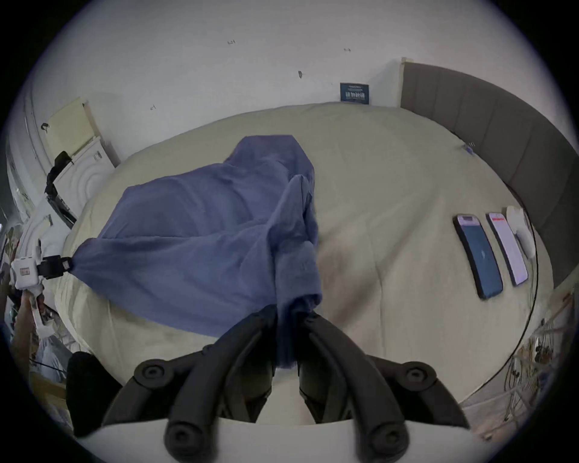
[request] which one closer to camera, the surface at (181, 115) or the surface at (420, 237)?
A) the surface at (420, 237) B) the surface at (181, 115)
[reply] A) the surface at (420, 237)
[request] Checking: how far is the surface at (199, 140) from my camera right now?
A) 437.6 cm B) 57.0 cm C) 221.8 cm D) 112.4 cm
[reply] B) 57.0 cm
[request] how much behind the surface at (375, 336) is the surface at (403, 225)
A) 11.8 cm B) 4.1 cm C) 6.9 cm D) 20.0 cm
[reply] C) 6.9 cm
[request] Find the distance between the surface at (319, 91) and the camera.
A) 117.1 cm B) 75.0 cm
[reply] B) 75.0 cm
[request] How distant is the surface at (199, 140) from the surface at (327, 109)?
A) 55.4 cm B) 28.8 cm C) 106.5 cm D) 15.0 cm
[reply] A) 55.4 cm
